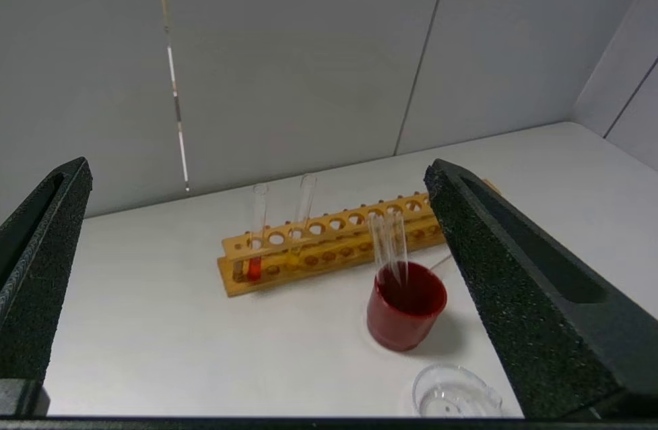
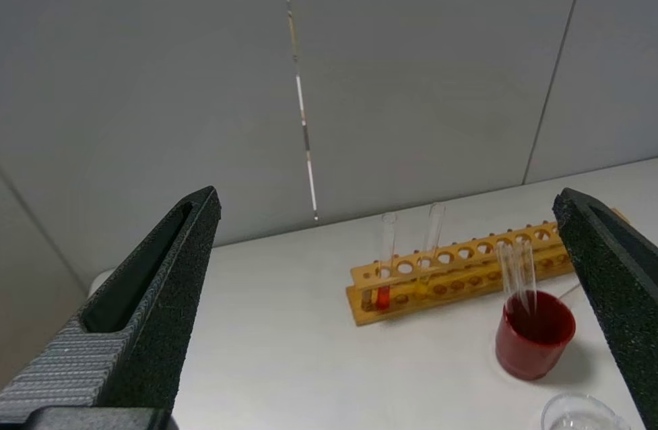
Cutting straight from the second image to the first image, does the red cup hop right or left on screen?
left
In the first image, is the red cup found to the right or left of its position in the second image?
left
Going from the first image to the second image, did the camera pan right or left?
left
